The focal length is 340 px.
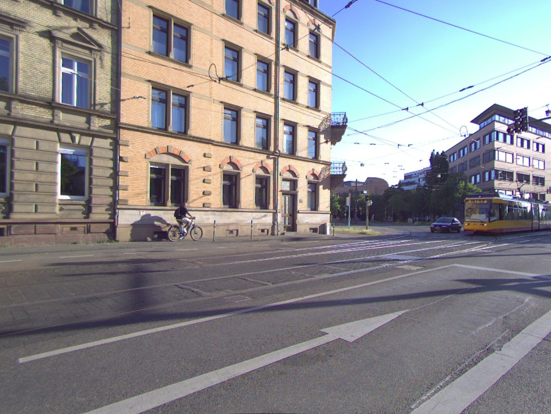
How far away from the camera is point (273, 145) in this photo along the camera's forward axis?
21397 millimetres

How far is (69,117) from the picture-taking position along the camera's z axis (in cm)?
1362

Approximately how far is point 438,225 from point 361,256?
2321cm

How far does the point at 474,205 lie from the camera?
95.1 ft

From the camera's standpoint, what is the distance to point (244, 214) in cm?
1983

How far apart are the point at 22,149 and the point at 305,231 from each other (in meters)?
16.2

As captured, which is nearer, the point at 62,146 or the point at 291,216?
the point at 62,146

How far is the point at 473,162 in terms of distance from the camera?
73.1m

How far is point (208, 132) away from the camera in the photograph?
1807 cm

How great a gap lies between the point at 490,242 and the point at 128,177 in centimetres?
1833

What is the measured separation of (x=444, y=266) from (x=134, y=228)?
41.0 feet

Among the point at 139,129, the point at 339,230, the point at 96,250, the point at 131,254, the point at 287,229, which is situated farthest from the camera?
the point at 339,230

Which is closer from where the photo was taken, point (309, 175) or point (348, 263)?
point (348, 263)

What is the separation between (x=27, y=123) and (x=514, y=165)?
3200 inches

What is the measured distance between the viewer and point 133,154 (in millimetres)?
15288

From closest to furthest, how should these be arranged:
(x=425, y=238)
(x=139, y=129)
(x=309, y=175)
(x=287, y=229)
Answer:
1. (x=139, y=129)
2. (x=425, y=238)
3. (x=287, y=229)
4. (x=309, y=175)

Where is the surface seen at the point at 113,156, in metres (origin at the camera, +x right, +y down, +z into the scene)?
(-7.12, -2.13, 14.82)

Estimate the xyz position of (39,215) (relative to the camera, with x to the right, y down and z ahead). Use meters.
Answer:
(-9.08, 0.30, 12.92)

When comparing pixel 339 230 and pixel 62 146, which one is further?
pixel 339 230

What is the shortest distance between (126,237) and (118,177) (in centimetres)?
259

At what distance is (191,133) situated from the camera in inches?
683

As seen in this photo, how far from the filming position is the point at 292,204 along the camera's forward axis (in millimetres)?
22823

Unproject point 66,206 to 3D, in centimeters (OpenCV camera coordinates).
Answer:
(-847, -2, 1359)
